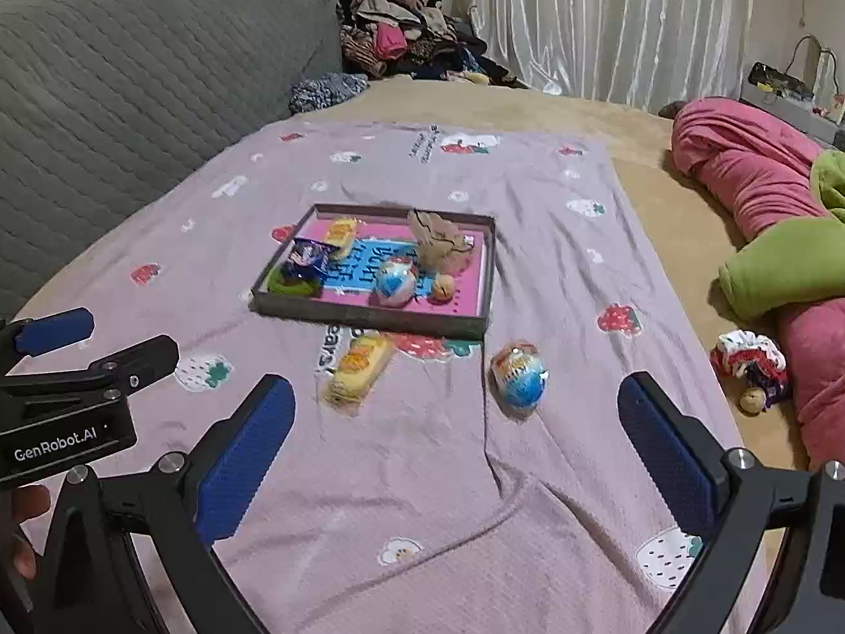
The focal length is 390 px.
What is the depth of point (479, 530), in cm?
25.9
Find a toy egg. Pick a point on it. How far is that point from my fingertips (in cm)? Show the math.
Where the fingertips would meet: pixel (462, 371), depth ≈ 12.9 cm
Toy egg: pixel (396, 276), depth ≈ 46.1 cm
Forward = object depth - fingertip depth = 46.1 - 12.9 = 33.2 cm
Right of the fingertips ≈ -7.5 cm
Down from the fingertips ≈ -2.1 cm
Total distance = √(forward² + right² + down²) = √(33.2² + (-7.5)² + (-2.1)²) = 34.1 cm
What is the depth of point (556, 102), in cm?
147.4
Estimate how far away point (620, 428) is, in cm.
33.7
